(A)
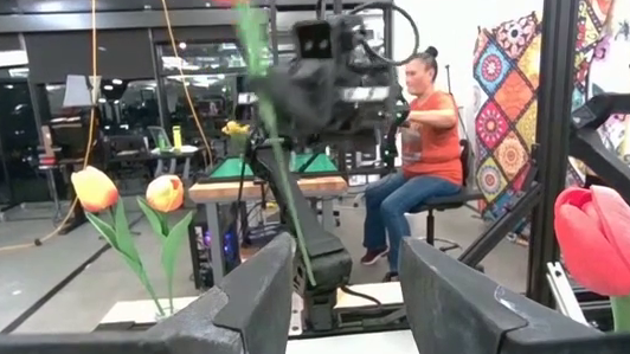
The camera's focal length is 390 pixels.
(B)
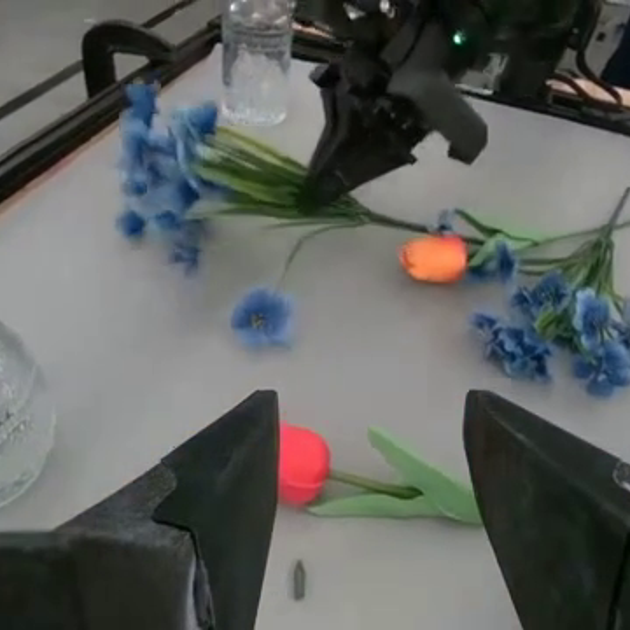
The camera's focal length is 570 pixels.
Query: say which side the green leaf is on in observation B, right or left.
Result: right
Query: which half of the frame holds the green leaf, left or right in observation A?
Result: left
